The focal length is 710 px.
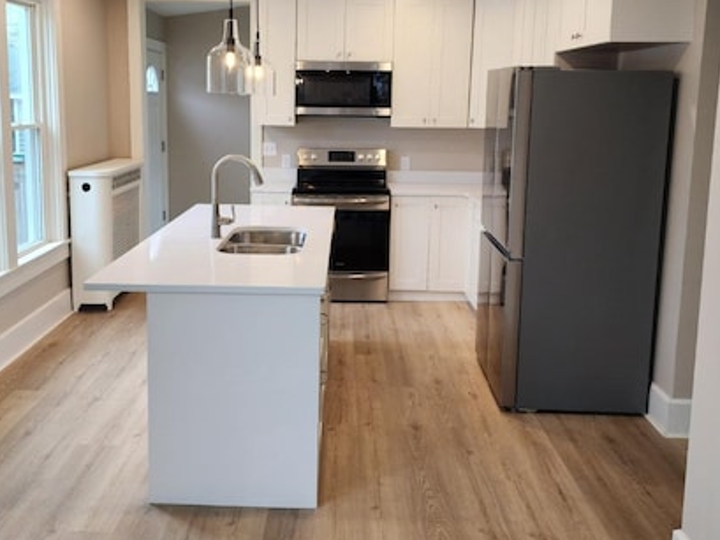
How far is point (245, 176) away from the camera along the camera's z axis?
761 centimetres

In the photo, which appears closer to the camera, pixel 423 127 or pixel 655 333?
pixel 655 333

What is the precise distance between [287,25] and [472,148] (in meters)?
1.73

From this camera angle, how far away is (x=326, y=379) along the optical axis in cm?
359

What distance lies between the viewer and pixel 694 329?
3.24m

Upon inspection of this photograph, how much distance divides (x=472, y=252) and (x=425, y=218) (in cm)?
42

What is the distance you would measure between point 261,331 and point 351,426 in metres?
0.99

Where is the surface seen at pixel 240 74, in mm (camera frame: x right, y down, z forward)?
(-479, -782, 2775)

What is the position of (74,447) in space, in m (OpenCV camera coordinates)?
(-1.21, 0.75, 3.04)

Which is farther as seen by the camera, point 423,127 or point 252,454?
point 423,127

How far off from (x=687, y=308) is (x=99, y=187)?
3536 millimetres

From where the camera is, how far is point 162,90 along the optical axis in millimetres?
7063

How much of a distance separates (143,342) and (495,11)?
3.27 m

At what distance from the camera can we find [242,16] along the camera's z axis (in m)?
6.90

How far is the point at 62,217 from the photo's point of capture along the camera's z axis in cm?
459

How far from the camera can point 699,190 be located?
3111mm

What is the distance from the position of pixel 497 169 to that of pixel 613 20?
90cm

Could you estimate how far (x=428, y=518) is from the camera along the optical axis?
8.69 ft

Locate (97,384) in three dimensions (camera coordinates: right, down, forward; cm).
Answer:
(-136, 59, 369)

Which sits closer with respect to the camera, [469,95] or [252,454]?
[252,454]

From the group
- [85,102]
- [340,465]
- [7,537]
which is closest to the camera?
[7,537]

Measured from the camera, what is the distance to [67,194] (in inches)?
181

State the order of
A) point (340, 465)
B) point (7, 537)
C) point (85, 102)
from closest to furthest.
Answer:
point (7, 537)
point (340, 465)
point (85, 102)
